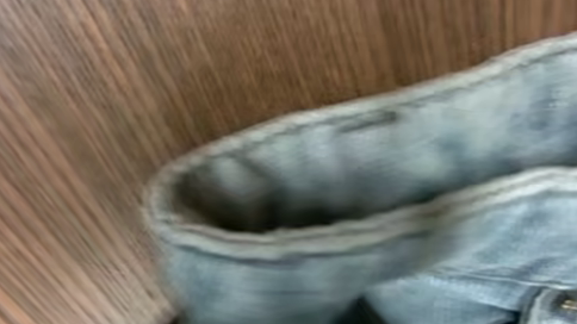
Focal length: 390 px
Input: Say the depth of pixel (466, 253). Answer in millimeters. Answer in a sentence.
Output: The camera sees pixel (466, 253) at a depth of 82 mm.
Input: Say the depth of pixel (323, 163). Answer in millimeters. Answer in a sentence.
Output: The camera sees pixel (323, 163) at a depth of 74 mm.
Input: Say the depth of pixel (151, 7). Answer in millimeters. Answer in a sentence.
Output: The camera sees pixel (151, 7) at a depth of 68 mm.
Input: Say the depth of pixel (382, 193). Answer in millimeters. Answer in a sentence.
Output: The camera sees pixel (382, 193) at a depth of 76 mm.
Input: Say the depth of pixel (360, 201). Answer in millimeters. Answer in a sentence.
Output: The camera sees pixel (360, 201) at a depth of 76 mm.
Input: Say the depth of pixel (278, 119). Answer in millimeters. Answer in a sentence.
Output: The camera sees pixel (278, 119) at a depth of 78 mm.
